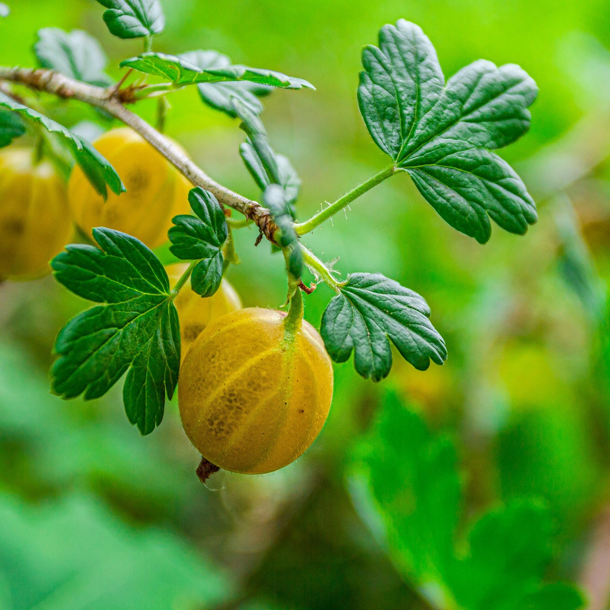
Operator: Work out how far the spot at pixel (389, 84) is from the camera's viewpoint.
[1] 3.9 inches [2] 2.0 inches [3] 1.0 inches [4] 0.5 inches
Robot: 1
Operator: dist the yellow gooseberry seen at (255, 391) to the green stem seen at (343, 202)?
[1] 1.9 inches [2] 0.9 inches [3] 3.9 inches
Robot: 2
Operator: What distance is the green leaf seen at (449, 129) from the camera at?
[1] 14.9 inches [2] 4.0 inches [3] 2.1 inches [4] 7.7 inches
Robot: 2
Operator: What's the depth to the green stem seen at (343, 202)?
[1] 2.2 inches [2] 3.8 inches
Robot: 2
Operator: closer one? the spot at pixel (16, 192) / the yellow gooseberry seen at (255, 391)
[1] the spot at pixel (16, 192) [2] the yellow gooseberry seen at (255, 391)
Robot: 2
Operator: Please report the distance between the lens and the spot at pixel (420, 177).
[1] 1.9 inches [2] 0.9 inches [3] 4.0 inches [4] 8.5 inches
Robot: 3
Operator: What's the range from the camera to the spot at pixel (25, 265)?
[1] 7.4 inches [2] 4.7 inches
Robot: 2
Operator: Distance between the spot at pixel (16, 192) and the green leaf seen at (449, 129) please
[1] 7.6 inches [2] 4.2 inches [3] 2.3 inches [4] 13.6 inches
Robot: 3
